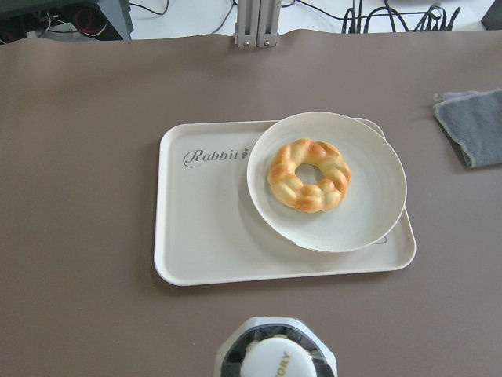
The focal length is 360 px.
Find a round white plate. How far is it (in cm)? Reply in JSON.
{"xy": [372, 207], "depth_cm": 46.1}
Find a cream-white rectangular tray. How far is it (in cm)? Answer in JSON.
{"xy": [213, 239], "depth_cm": 43.8}
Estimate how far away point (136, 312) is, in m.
0.396
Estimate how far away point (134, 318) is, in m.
0.393
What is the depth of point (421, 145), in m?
0.518
